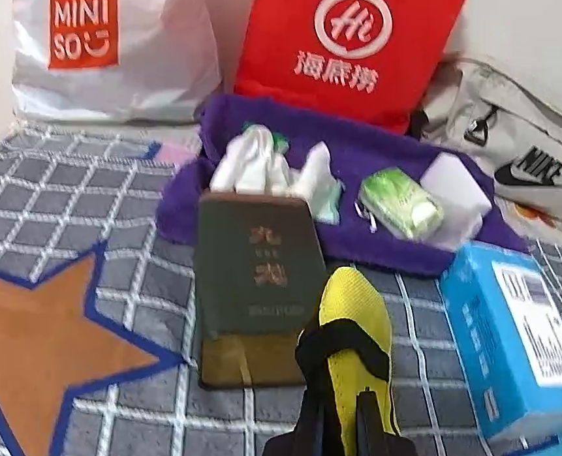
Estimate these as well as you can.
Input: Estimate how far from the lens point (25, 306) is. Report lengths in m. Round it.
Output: 0.24 meters.
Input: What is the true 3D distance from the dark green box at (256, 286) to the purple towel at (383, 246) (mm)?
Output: 144 millimeters.
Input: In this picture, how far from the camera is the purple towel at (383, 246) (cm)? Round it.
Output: 32 centimeters.
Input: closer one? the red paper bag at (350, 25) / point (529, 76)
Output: The red paper bag at (350, 25).
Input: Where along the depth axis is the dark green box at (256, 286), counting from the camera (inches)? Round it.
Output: 9 inches.
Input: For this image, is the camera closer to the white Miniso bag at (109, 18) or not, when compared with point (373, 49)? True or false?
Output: True.
